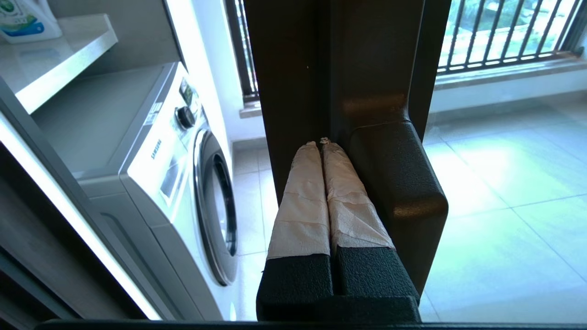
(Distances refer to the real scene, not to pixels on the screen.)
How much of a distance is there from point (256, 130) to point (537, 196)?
1619mm

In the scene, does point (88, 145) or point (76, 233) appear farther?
point (88, 145)

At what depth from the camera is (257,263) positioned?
133.2 centimetres

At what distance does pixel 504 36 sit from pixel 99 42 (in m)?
2.268

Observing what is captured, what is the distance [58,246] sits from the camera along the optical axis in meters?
0.277

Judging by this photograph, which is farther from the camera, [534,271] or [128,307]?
[534,271]

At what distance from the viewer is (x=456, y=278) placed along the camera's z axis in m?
1.207

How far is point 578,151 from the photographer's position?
66.51 inches

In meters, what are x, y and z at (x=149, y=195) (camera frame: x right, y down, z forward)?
(-0.260, 0.044, 0.526)

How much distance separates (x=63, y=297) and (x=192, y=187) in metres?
0.454

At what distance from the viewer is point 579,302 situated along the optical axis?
1.099m

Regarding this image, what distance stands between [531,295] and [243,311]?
1123 millimetres

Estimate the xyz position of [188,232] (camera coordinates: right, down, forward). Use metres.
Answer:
(-0.231, 0.132, 0.643)

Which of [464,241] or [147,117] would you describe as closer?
[147,117]

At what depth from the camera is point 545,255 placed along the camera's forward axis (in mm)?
1255

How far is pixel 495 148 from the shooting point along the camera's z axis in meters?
1.817

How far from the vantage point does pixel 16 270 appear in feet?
0.745
